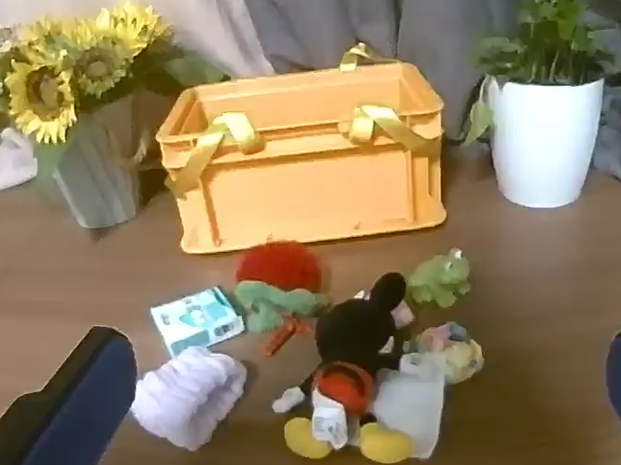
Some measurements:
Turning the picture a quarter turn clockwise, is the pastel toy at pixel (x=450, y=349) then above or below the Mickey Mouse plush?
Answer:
below
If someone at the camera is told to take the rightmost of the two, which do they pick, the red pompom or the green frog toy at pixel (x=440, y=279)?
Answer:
the green frog toy
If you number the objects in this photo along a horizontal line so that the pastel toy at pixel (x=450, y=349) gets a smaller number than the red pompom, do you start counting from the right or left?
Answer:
right
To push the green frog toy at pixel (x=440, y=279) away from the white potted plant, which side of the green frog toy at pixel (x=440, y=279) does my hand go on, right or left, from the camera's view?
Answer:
right
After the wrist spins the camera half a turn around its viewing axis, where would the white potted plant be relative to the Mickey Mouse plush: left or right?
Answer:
left
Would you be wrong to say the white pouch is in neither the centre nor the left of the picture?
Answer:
no
